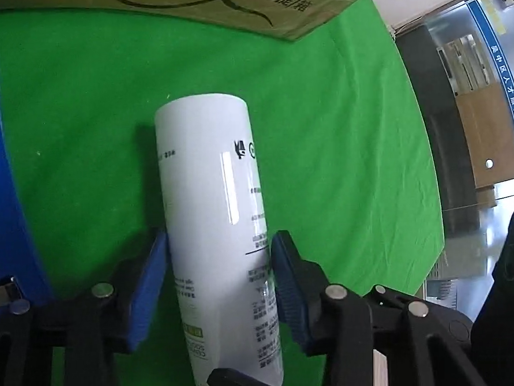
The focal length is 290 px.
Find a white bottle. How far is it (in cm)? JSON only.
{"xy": [216, 210], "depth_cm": 10.9}
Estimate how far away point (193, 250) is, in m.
0.109
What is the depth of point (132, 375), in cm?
10.7
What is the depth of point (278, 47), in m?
0.208
